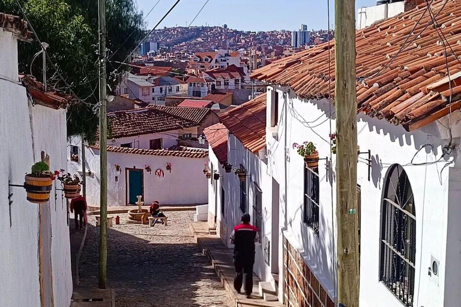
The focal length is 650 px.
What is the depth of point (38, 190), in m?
6.30
